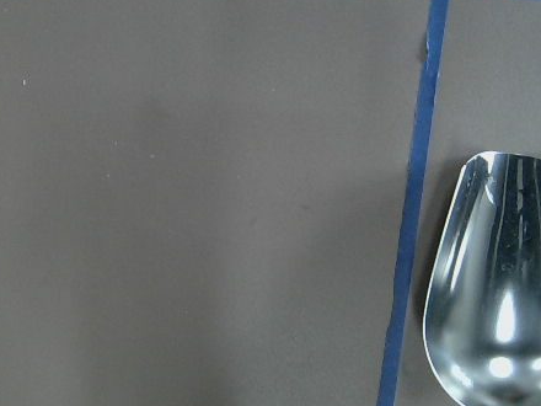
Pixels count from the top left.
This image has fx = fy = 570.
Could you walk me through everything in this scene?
A plain, dull gray surface with a few pale specks fills most of the view. A narrow blue stripe runs down it toward the right side. Beyond the stripe, at the right edge, is a shiny, curved metal object with a rounded end, only partly in view.
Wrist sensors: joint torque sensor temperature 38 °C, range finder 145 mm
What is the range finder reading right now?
145 mm
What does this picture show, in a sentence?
It shows a shiny, rounded metal object partly in view beside a blue stripe on a mostly bare gray surface.
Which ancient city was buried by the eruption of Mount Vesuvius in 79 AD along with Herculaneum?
Pompeii was buried along with Herculaneum.
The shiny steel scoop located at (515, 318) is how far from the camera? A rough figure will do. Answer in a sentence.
That's 333 millimetres.
